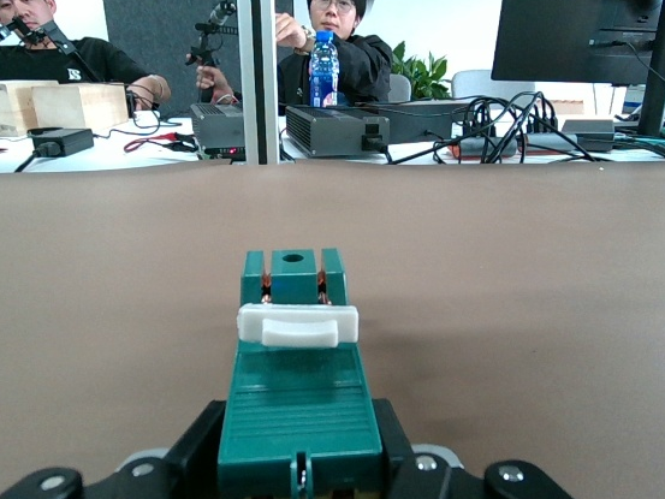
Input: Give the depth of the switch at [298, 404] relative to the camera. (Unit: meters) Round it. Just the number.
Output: 0.13
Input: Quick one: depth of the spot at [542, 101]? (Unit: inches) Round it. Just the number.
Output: 29
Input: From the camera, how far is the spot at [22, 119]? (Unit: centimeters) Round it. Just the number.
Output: 87
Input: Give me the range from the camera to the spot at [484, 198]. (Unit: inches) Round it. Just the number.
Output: 18
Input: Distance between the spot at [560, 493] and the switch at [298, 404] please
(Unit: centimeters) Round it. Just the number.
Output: 7
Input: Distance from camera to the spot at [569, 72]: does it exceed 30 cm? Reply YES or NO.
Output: YES
